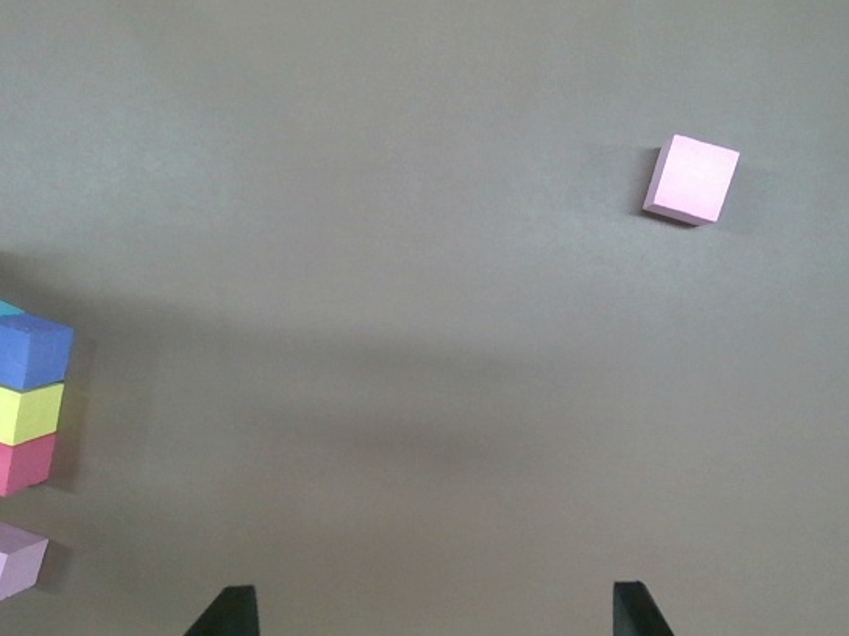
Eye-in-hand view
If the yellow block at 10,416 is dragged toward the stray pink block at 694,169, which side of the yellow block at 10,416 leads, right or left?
right
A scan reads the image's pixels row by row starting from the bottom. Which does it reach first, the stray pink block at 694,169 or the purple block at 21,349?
the purple block
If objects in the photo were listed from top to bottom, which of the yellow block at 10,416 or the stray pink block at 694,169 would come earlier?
the stray pink block
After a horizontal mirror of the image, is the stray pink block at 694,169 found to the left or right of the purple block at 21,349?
left
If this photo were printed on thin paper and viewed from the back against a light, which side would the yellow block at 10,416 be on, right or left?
right
